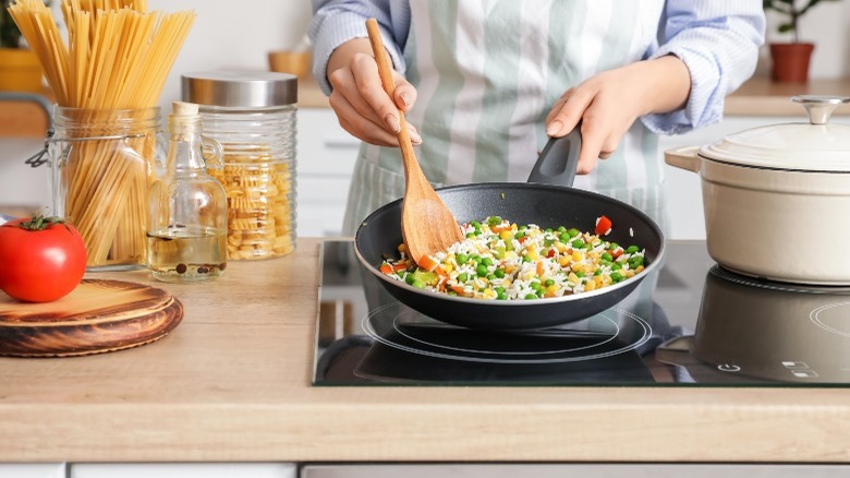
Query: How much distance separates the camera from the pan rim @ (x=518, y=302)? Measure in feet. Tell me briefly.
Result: 4.3 ft from the camera.
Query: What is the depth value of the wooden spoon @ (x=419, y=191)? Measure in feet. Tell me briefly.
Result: Approximately 5.0 ft.
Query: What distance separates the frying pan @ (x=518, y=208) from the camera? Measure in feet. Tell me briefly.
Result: I'd estimate 5.4 ft.
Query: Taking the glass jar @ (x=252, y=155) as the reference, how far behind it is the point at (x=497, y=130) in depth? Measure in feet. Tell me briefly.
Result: About 0.9 ft further away.
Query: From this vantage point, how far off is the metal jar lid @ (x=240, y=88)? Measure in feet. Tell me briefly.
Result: 5.4 ft.
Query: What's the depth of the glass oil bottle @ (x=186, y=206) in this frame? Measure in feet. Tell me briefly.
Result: It's 5.2 ft away.
